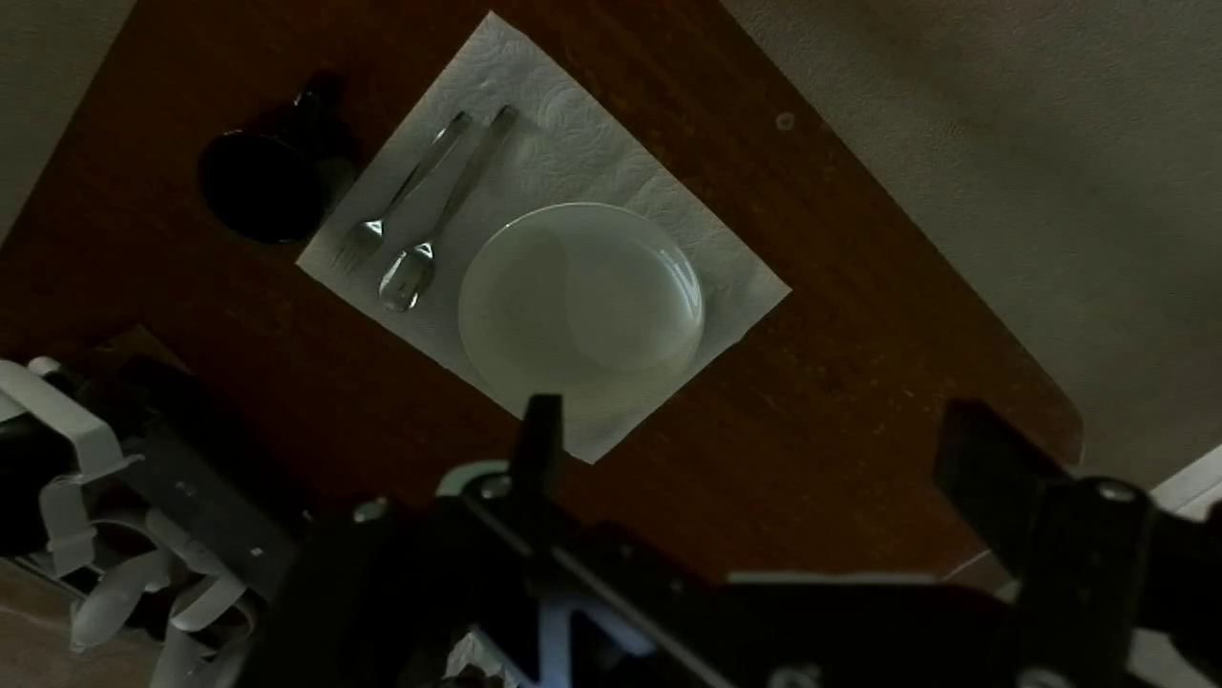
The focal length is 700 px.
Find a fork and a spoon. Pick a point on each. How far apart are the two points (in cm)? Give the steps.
Fork: at (363, 240), depth ≈ 60.0 cm
Spoon: at (409, 275), depth ≈ 61.2 cm
Difference in the image plane ≈ 4.6 cm
Depth difference = 61.2 - 60.0 = 1.2 cm
Distance = sqrt(difference in the image plane^2 + depth difference^2) = sqrt(4.6^2 + 1.2^2) = 4.8 cm
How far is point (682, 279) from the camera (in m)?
0.608
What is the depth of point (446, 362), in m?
0.672
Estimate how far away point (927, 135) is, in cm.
125.0
